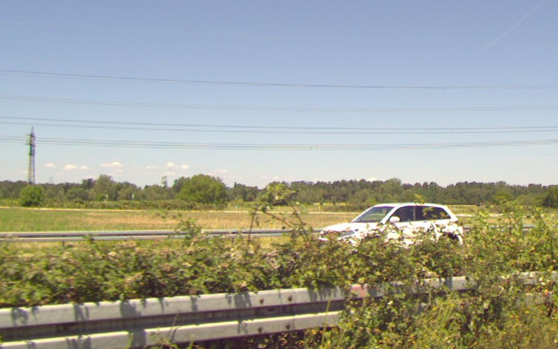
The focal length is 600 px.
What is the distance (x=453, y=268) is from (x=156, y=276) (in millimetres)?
2580

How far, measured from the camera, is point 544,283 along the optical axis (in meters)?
5.42

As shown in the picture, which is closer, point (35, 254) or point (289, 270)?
point (35, 254)

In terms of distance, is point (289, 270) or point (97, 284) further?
point (289, 270)

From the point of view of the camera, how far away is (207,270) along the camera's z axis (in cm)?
425

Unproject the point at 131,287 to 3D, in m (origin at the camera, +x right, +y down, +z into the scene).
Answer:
(-0.93, 0.69, 3.93)

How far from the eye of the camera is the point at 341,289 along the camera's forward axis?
14.8 ft

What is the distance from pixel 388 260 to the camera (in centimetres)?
467

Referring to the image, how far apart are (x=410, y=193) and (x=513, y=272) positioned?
1.11m

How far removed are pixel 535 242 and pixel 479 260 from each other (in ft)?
2.59

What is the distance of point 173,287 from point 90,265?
1.80 feet

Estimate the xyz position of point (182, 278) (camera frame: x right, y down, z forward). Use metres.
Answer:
(-0.64, 0.68, 4.15)

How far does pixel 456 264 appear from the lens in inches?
205

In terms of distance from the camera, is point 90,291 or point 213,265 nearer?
point 90,291

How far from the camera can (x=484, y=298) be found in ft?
15.8

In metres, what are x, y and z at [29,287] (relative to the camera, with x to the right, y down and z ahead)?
(-1.47, 0.65, 3.73)

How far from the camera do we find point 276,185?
4.39 meters

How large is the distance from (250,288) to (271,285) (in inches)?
14.3

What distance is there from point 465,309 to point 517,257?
900mm

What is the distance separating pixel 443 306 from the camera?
3.88 metres

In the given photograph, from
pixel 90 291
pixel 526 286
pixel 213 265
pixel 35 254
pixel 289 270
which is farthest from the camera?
pixel 526 286

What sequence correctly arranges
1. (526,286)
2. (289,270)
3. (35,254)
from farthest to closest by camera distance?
(526,286) → (289,270) → (35,254)

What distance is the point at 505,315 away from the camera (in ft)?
15.8
